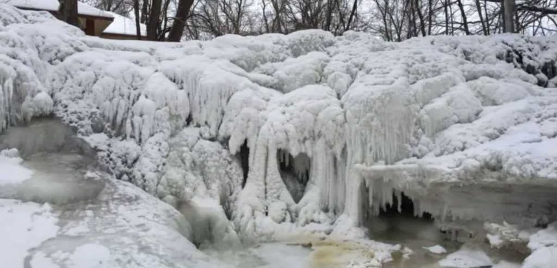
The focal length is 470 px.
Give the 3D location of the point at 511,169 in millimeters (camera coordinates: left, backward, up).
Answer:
(-2713, -5438, -408)

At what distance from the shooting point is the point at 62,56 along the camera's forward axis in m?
7.29

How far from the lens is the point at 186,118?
7.27m

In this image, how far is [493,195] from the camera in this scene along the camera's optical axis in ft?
20.1

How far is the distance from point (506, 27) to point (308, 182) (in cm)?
714

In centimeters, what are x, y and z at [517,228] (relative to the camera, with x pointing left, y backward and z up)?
(-292, -571, -115)

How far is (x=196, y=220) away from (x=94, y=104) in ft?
8.03

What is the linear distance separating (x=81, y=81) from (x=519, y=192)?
634 centimetres

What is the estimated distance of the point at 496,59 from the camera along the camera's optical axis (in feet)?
26.9

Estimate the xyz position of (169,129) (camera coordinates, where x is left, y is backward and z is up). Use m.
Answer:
(1.61, -6.95, 0.07)

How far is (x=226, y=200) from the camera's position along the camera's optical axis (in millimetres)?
6773

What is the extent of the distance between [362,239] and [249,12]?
75.4ft

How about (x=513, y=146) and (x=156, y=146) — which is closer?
(x=513, y=146)

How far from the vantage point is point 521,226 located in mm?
5758

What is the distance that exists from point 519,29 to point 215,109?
1114 centimetres

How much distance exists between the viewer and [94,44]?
7.84m

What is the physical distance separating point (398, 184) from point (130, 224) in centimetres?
349

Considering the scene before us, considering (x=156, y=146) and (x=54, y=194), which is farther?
(x=156, y=146)

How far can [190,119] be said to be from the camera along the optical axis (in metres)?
7.34

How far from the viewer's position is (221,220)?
624cm
